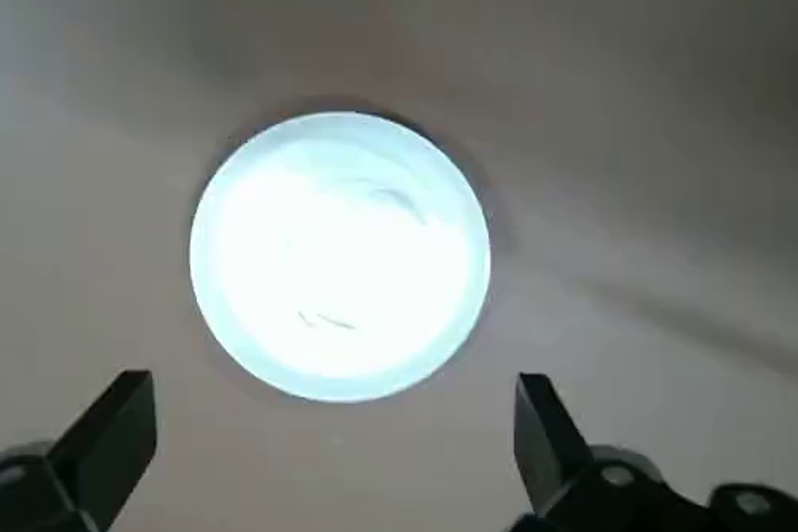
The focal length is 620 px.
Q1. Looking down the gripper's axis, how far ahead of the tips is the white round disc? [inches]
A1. 9.2 in

